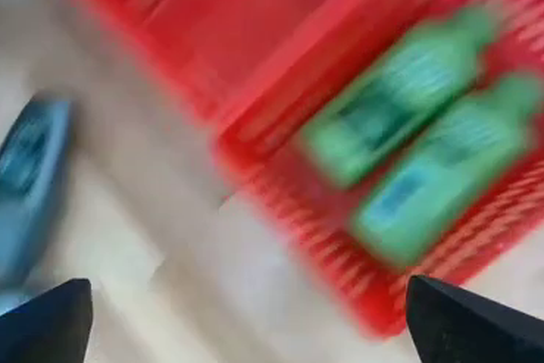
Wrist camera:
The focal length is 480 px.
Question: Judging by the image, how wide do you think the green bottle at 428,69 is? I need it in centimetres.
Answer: 3.4 cm

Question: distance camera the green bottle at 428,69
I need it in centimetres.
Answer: 21.0 cm

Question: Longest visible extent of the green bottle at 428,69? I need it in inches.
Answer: 3.9 in

